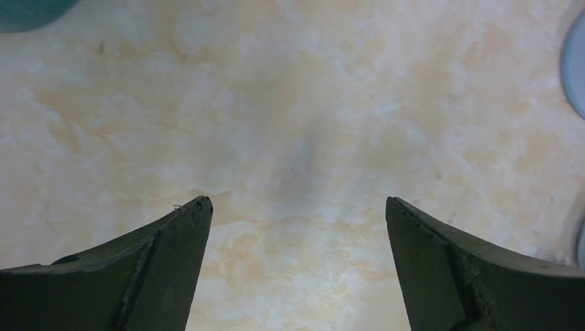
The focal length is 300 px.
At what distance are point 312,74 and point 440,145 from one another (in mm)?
116

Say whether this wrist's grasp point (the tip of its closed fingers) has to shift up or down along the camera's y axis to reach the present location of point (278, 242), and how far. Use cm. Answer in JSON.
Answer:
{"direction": "down", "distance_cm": 4.0}

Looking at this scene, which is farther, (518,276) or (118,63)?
(118,63)

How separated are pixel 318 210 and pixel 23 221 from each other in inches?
8.33

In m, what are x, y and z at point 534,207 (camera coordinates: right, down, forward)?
(0.200, 0.036, 0.249)

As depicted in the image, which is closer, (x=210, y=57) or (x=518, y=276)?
(x=518, y=276)

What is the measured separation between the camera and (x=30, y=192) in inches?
8.18

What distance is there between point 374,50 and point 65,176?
24.3cm

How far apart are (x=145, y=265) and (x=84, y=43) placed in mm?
194

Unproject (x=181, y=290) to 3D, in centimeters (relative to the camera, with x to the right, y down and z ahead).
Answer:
(-4.4, 4.7, 11.2)

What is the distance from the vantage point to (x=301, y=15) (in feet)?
0.712

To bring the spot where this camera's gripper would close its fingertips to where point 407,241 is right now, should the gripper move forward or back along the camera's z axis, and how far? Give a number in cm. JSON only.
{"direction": "back", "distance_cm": 2.9}

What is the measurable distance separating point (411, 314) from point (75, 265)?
0.112m

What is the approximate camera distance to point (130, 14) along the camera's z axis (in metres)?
0.205

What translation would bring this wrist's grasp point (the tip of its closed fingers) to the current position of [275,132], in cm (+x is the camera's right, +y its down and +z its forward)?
(-1.6, -4.4, 7.3)

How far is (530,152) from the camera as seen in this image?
244 mm

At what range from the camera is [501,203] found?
0.805 feet

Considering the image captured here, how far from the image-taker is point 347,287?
0.238 metres

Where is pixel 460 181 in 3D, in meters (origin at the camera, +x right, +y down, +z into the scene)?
(0.132, 0.013, 0.240)

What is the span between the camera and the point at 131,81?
209mm

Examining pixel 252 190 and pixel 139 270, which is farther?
pixel 252 190

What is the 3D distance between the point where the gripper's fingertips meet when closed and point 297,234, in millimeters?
88

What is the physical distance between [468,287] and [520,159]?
220 millimetres

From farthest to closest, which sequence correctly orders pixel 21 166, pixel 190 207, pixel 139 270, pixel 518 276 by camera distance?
pixel 21 166
pixel 190 207
pixel 139 270
pixel 518 276

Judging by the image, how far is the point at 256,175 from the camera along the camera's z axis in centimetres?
22.3

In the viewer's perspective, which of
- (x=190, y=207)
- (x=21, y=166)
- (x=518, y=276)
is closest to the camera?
(x=518, y=276)

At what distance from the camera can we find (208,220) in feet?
0.487
